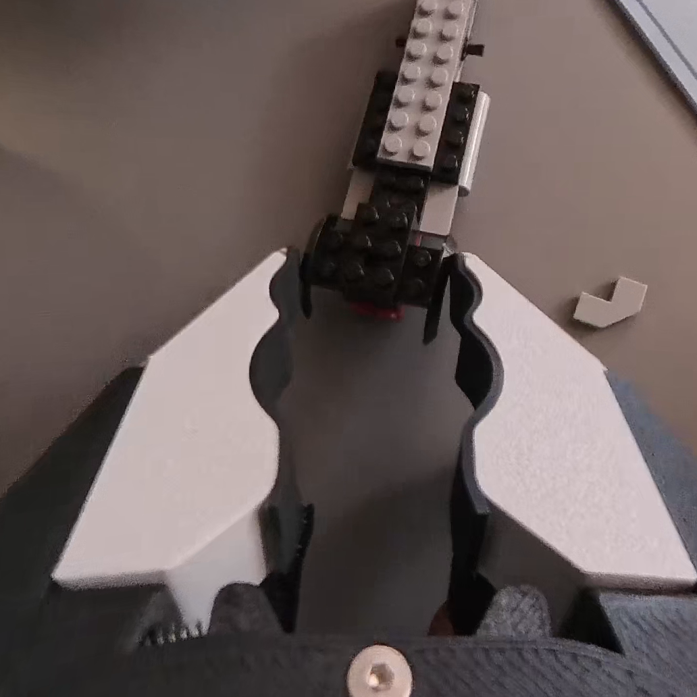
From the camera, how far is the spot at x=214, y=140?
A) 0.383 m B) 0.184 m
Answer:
B
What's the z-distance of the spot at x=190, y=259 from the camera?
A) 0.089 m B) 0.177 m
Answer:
B
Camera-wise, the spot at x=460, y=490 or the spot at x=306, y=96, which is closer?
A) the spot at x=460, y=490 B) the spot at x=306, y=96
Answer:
A
